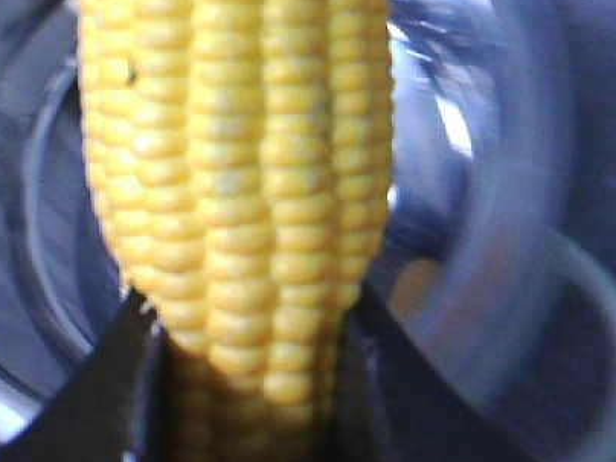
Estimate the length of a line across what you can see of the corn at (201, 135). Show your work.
Physical size ≈ 4.2 cm
Opposite edges: (84, 142), (391, 126)
Apparent size = √((391 - 84)² + (142 - 126)²) = 307 px
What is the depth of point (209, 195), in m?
0.09
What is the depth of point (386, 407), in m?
0.08
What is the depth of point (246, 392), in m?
0.09
